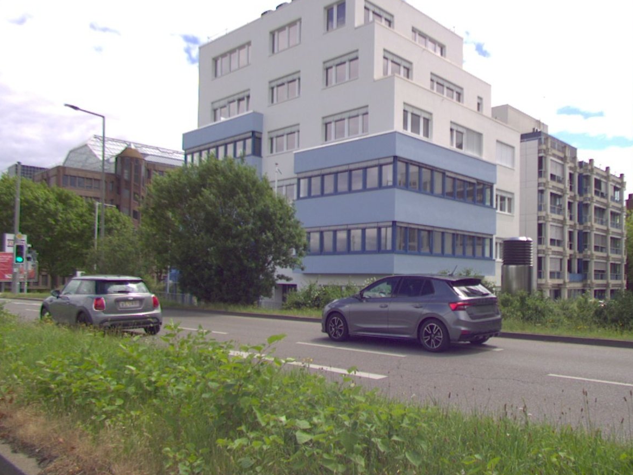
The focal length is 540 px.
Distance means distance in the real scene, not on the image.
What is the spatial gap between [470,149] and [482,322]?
1227 inches

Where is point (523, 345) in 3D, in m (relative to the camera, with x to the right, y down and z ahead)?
(4.10, 2.08, 10.27)

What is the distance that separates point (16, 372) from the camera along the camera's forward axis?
6.38 meters

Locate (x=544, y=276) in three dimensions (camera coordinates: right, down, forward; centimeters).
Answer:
(2422, 397, 5511)

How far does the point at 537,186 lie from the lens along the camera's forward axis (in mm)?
55614

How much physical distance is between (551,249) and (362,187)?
3295 cm

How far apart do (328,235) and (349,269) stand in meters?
6.59

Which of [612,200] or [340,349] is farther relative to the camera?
[612,200]

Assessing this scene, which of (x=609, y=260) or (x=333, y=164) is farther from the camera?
(x=609, y=260)

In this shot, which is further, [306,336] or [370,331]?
[306,336]

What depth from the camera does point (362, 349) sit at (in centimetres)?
1050

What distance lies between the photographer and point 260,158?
1641 inches

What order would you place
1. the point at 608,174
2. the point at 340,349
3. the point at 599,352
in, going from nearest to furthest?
1. the point at 599,352
2. the point at 340,349
3. the point at 608,174

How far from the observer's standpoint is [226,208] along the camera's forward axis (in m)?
24.1

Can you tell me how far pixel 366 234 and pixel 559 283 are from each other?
3497 cm

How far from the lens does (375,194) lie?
104ft

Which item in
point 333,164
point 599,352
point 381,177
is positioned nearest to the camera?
point 599,352

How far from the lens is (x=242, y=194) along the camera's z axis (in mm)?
21977

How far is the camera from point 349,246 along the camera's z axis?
3329cm

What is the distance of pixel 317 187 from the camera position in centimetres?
3858

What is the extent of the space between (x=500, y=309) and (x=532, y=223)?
50941mm

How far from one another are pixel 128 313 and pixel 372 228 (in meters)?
21.5

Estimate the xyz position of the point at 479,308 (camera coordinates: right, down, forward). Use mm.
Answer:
(2812, 1195, 9050)
